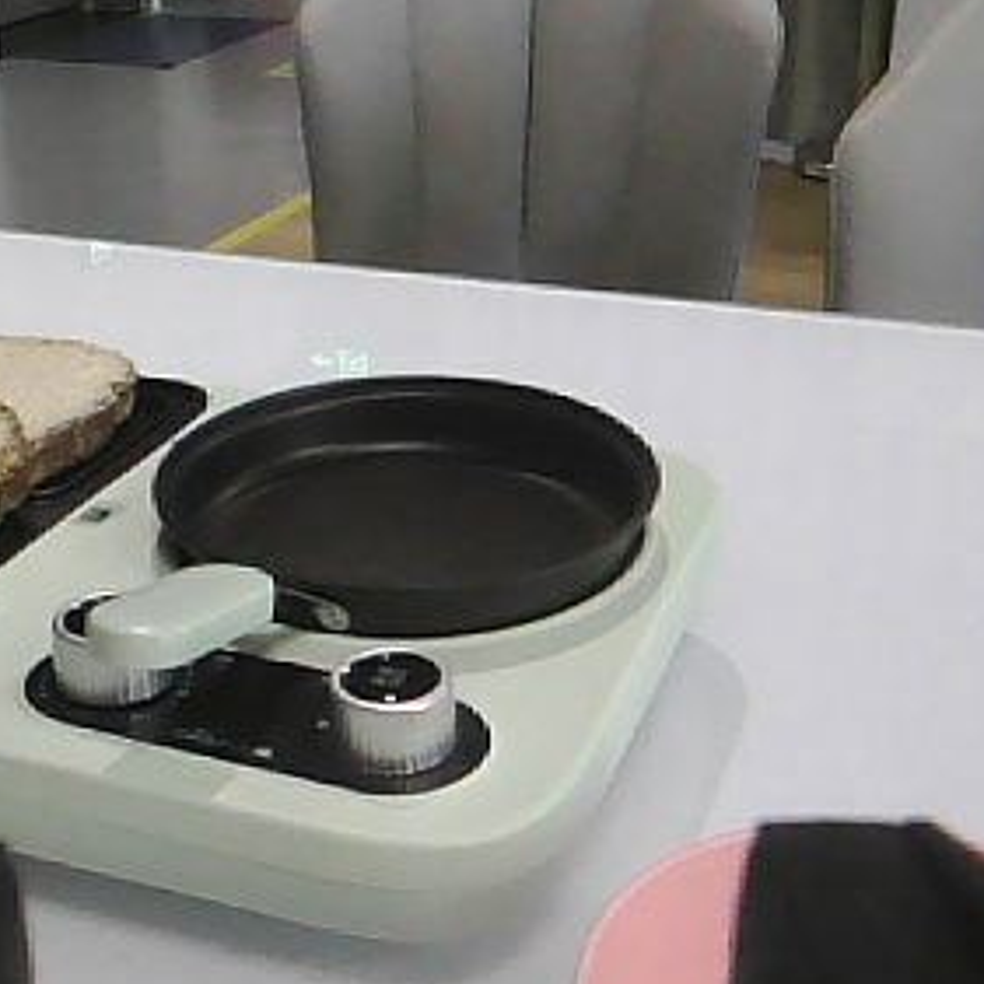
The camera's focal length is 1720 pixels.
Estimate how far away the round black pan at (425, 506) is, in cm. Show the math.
Real size ~ 15.6 cm
Edge pixels: (159, 506), (649, 506)
Apparent size = 649 - 159 = 490 px
Depth = focal length * real size / apparent size = 1720 * 15.6 / 490 = 54.8 cm
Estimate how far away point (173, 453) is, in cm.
57.9
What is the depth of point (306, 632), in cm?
50.0
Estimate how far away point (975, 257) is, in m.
1.268
